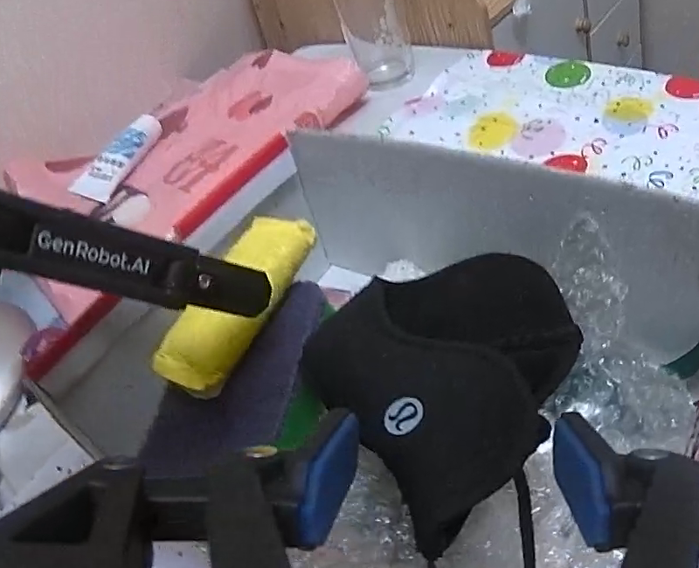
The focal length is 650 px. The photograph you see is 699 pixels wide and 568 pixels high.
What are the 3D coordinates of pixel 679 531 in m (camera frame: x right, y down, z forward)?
(0.041, 0.033, 0.072)

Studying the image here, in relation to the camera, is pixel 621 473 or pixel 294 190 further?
pixel 294 190

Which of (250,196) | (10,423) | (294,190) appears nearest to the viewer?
(250,196)

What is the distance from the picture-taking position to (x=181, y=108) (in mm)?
706

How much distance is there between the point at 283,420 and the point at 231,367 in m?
0.04

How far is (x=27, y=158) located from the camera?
2.061 feet

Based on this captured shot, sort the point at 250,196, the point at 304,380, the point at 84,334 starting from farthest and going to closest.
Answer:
the point at 250,196, the point at 84,334, the point at 304,380

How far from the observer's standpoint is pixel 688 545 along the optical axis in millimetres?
69

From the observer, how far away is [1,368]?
17.44 inches

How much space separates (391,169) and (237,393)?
15.2cm

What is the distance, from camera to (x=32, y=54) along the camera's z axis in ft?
1.98

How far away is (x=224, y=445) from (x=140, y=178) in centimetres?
43.7

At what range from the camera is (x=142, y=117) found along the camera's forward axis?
2.184ft

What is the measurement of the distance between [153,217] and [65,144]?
0.22 m

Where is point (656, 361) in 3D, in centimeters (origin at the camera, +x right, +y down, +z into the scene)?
(15.2, 4.0, 29.9)

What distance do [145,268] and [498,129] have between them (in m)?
0.40

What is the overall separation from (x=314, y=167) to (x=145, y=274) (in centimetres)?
22.5

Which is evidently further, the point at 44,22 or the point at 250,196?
the point at 44,22

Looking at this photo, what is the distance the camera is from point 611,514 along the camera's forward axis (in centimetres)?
9.3

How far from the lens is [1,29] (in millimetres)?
567

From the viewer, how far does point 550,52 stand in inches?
30.01

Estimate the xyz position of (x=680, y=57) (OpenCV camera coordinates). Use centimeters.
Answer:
(61.2, -43.4, 106.3)

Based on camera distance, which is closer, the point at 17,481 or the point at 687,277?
the point at 687,277
